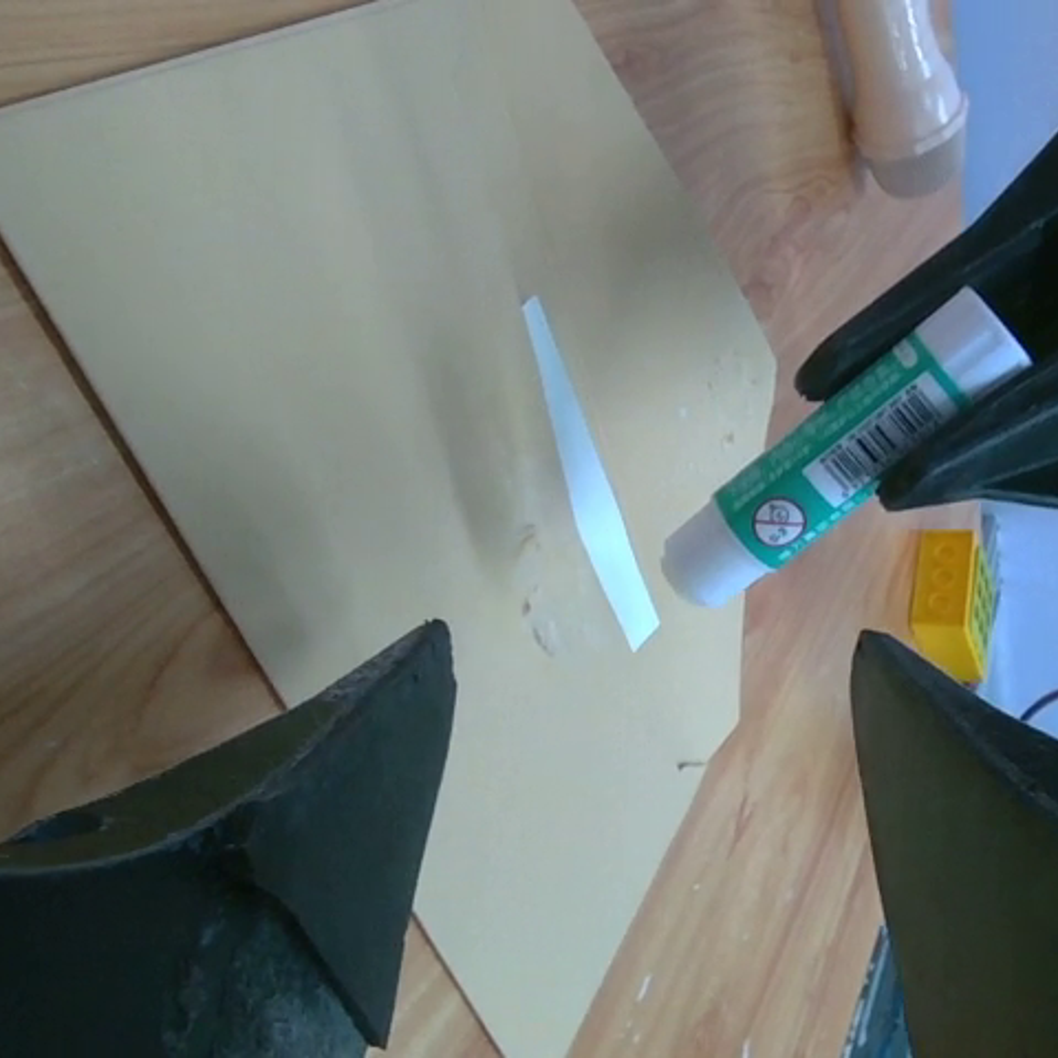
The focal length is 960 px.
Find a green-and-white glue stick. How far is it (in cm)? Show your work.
Location: (803, 486)
Endpoints: (677, 589), (1001, 323)
Apparent size = √((1001 - 677)² + (589 - 323)²) = 419 px
True size ≈ 7.5 cm
Depth = focal length · true size / apparent size = 960 · 7.5 / 419 = 17.2 cm
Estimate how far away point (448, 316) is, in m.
0.185
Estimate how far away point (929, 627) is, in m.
0.555
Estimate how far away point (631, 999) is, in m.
0.263
